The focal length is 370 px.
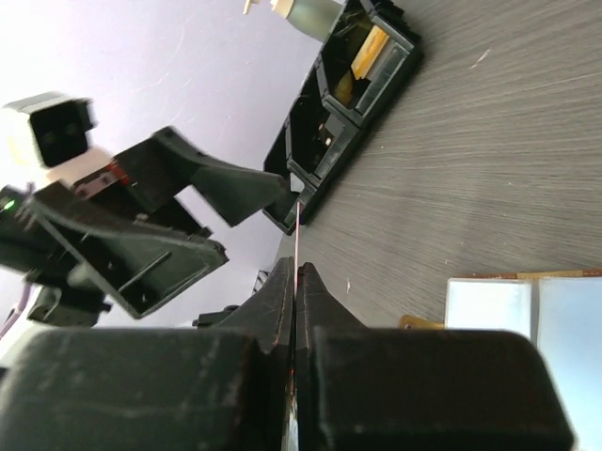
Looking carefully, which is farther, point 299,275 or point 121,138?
point 121,138

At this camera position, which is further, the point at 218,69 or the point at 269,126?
the point at 269,126

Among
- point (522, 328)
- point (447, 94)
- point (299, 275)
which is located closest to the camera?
point (299, 275)

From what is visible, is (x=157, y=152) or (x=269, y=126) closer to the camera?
(x=157, y=152)

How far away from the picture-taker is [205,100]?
74.1 cm

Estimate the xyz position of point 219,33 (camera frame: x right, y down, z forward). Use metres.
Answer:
(-0.165, -0.382, 0.727)

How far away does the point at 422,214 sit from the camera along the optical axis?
0.376 meters

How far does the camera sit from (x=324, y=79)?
525 mm

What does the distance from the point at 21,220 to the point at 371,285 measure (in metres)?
0.337

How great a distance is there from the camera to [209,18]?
716mm

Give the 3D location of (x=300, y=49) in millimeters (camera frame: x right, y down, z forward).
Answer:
(-4, -375, 782)

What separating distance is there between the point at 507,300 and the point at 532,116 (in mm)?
145

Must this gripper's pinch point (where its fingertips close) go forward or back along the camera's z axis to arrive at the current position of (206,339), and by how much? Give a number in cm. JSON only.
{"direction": "back", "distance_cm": 11.6}

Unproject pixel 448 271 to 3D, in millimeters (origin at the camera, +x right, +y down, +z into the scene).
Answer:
(129, 41, 324)

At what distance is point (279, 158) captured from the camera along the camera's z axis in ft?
2.349

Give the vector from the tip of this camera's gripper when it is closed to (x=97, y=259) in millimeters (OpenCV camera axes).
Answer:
(-122, 3, 74)

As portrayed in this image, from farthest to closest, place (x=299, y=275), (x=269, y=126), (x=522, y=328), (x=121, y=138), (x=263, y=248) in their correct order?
(x=263, y=248), (x=269, y=126), (x=121, y=138), (x=522, y=328), (x=299, y=275)

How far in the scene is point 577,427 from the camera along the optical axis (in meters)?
0.200

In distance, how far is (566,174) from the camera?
248mm

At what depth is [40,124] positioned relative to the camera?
23.3 centimetres

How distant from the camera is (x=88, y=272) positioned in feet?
0.742

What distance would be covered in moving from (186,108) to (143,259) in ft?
1.923

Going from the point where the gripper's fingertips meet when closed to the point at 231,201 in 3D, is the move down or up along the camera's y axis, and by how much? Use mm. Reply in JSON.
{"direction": "up", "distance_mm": 37}

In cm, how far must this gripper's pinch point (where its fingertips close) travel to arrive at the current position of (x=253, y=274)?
71.4

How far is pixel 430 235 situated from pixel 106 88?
0.643m

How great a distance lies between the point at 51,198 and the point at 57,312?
0.545ft

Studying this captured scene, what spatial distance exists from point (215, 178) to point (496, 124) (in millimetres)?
242
